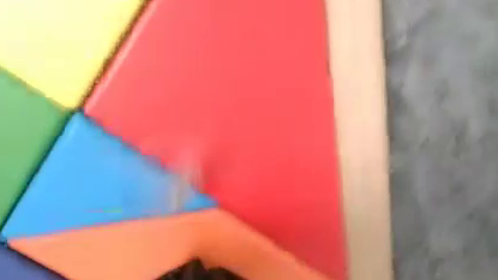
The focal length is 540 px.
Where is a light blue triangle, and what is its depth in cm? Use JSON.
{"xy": [91, 180], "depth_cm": 11.9}
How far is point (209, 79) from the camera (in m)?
0.11
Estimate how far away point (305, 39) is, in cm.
10.6
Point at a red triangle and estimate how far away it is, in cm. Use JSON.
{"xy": [215, 88], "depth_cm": 11.0}
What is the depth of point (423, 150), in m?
0.12
